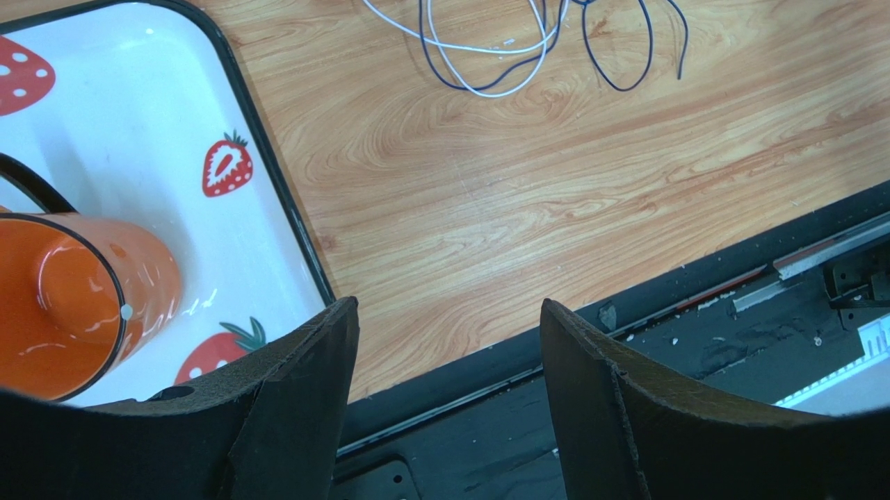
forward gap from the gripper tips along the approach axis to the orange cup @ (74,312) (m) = 0.063
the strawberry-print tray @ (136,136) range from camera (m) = 0.277
